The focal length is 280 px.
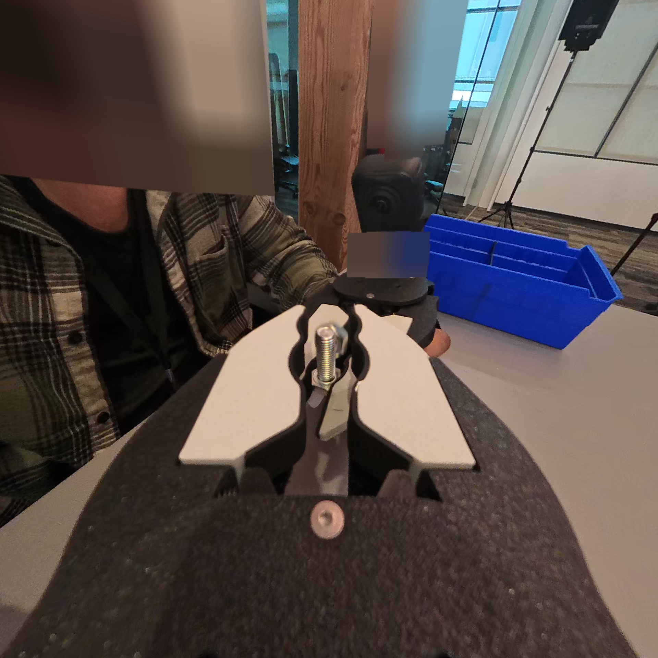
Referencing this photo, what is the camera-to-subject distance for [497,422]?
72 mm

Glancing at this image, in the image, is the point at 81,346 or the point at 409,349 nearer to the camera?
the point at 409,349

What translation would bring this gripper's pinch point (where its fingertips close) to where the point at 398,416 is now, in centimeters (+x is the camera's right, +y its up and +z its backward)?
(1.9, -3.2, 7.0)

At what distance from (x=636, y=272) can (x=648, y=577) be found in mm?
3643

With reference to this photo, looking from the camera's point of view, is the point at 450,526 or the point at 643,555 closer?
the point at 450,526

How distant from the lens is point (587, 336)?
44.9cm

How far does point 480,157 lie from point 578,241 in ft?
5.66

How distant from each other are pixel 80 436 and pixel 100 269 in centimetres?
17.1

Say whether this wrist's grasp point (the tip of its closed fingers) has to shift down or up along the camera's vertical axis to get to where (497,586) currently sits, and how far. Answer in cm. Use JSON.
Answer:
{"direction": "down", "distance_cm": 4.8}

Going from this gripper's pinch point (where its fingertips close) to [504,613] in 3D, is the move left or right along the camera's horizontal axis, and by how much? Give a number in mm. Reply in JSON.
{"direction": "right", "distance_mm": 25}

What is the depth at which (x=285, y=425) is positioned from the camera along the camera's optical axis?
0.230 feet

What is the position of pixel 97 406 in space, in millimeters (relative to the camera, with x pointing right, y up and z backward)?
(-244, -81, -290)

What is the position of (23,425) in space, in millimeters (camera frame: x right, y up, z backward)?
(-274, -87, -248)

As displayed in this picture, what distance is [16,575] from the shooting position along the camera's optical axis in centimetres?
18.7

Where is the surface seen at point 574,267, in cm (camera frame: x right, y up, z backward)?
(44.2, 11.0, -49.6)

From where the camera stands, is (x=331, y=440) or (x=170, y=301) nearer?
(x=331, y=440)

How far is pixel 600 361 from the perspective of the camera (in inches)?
15.86

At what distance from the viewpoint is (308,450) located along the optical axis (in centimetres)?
27.0

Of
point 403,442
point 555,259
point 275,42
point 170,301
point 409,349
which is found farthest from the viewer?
point 275,42

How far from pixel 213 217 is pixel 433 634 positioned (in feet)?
1.37

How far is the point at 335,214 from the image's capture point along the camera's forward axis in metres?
0.76

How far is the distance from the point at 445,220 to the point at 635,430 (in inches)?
17.32

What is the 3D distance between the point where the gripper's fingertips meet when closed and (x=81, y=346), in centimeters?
27.5

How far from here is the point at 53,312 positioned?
246 mm

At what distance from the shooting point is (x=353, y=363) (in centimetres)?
10.6

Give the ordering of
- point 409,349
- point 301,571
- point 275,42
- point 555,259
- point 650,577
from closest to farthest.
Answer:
1. point 301,571
2. point 409,349
3. point 650,577
4. point 555,259
5. point 275,42

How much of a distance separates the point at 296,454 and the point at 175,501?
0.03m
